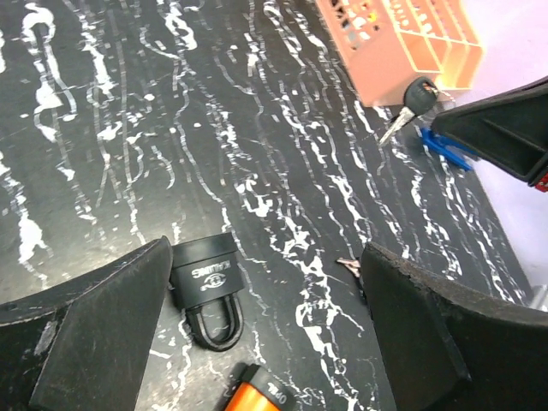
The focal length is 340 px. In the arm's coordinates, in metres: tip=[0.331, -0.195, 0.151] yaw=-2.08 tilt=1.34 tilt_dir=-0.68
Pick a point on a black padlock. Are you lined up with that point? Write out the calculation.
Black padlock: at (206, 274)
Spot straight below the gripper: (161, 292)
Gap right in the picture ≈ 0.025 m
Gap up in the picture ≈ 0.013 m
Picture right, in the arm's axes = (cos(yaw), sin(yaw)) = (cos(-2.08), sin(-2.08)) = (-0.487, -0.873)
Picture up, in the arm's axes = (-sin(yaw), cos(yaw)) = (0.873, -0.487)
Move = gap right · picture right + gap up · picture up = 0.025 · (-0.487, -0.873) + 0.013 · (0.873, -0.487) = (-0.001, -0.028) m
New position = tip + move = (0.331, -0.195) + (-0.001, -0.028) = (0.330, -0.223) m
Distance to move = √((-0.001)² + (-0.028)²) = 0.028 m
Lined up (within 0.02 m)? 0.028 ≥ 0.02, so no
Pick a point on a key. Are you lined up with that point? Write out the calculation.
Key: at (421, 94)
Spot straight below the gripper: (161, 292)
Gap right in the picture ≈ 0.137 m
Gap up in the picture ≈ 0.146 m
Picture right, in the arm's axes = (cos(yaw), sin(yaw)) = (cos(-2.08), sin(-2.08)) = (-0.487, -0.873)
Picture up, in the arm's axes = (-sin(yaw), cos(yaw)) = (0.873, -0.487)
Move = gap right · picture right + gap up · picture up = 0.137 · (-0.487, -0.873) + 0.146 · (0.873, -0.487) = (0.061, -0.191) m
New position = tip + move = (0.331, -0.195) + (0.061, -0.191) = (0.392, -0.386) m
Distance to move = √(0.061² + (-0.191)²) = 0.201 m
Lined up (within 0.02 m)? 0.201 ≥ 0.02, so no
